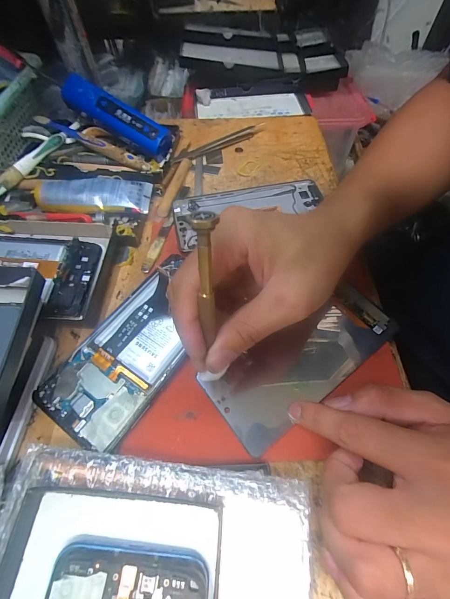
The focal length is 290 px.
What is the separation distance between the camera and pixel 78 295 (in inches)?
9.14

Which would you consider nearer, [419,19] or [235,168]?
[235,168]

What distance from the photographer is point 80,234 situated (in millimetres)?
280

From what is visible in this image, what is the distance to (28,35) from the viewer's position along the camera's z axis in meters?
0.38

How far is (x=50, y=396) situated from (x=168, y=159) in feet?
0.93

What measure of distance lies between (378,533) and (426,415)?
7.4cm

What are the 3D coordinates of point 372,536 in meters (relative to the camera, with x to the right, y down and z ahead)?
(0.070, 0.113, 0.137)

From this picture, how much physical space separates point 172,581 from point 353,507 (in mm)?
92

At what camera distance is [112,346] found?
0.742 ft

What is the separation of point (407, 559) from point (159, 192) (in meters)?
0.35

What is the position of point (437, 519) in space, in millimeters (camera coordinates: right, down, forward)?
(97, 101, 132)

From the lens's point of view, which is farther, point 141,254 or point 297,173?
point 297,173

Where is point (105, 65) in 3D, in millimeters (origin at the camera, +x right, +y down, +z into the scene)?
(-264, -518, 641)

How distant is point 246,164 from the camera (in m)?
0.37

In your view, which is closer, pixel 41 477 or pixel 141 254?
pixel 41 477

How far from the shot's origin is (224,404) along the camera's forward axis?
0.21 meters

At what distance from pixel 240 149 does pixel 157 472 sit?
1.227 feet

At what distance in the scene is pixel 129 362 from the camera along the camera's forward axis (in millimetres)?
219

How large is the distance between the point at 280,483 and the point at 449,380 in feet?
0.60

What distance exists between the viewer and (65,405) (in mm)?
204

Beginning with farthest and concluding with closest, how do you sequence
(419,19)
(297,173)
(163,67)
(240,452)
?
(419,19) > (163,67) > (297,173) > (240,452)

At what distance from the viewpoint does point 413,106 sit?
26.3 centimetres

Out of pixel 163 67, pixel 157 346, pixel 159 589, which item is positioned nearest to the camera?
pixel 159 589
